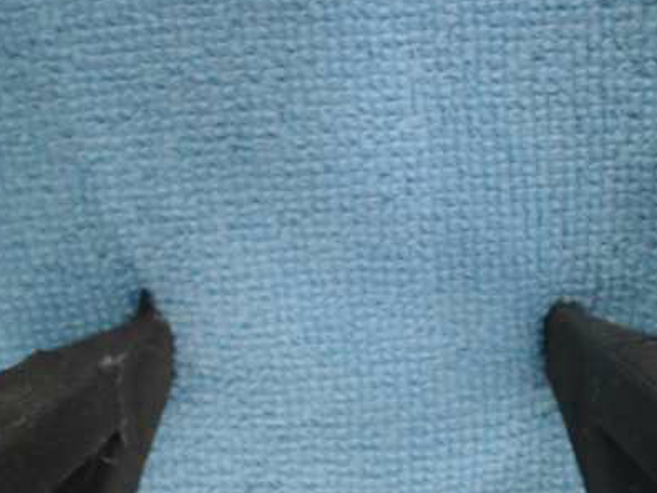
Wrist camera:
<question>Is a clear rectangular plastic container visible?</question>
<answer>no</answer>
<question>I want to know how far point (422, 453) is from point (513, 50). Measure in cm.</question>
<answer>6.2 centimetres</answer>
